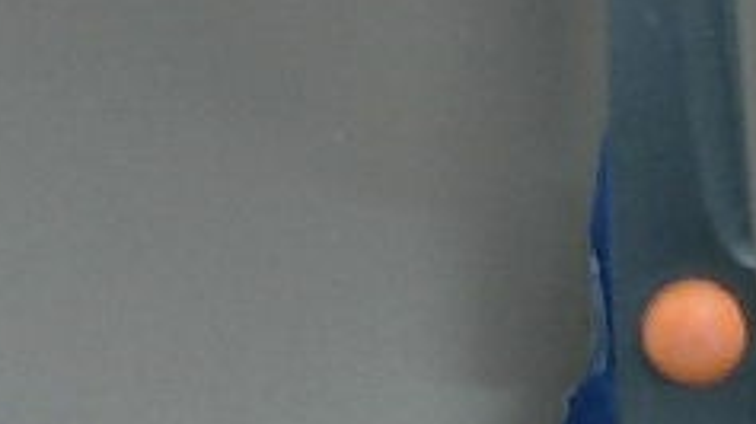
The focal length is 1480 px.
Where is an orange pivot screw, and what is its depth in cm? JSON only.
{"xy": [693, 329], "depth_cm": 14.3}
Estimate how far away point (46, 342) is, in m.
0.173
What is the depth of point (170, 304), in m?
0.172
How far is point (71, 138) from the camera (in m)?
0.169
